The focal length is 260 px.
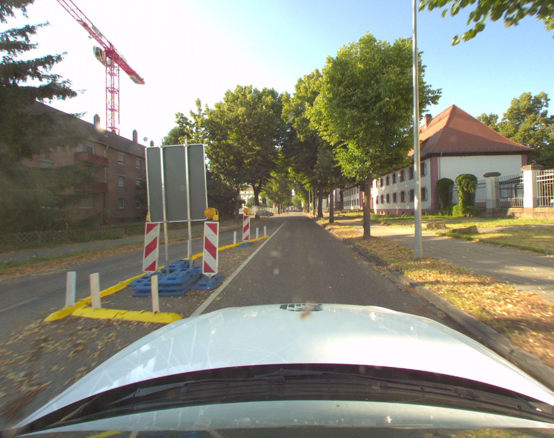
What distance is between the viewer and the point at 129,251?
1081 centimetres

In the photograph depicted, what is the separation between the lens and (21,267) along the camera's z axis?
25.7 ft

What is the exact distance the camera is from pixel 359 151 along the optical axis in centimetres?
1089

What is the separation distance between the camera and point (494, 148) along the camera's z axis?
26.7 meters

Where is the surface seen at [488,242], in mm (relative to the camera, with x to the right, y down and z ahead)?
(7042, 761, 8165)

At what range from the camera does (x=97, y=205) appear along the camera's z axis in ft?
99.7

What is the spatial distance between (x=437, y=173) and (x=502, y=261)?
25.8 m

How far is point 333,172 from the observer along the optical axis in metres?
21.6

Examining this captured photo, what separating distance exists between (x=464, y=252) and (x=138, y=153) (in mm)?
41903

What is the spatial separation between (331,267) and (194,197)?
380cm

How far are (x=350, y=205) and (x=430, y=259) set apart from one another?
71.4 metres

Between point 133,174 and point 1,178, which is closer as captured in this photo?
point 1,178

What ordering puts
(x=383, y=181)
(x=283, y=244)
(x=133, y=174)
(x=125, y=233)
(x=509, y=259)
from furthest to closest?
(x=383, y=181) → (x=133, y=174) → (x=125, y=233) → (x=283, y=244) → (x=509, y=259)

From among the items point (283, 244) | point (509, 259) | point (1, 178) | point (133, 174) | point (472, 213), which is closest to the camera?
point (509, 259)

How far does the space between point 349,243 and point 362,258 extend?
2.99 metres

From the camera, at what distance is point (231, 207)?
1579 inches

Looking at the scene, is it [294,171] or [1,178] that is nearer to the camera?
[1,178]

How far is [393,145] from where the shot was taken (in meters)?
10.4

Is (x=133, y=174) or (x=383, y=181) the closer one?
(x=133, y=174)

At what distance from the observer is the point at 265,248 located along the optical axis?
10.4 m

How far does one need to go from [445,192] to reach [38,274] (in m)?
30.0

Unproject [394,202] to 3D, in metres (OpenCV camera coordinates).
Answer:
(18.76, -2.59, 39.81)

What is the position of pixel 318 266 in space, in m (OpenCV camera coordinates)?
(1.12, 1.23, 6.87)
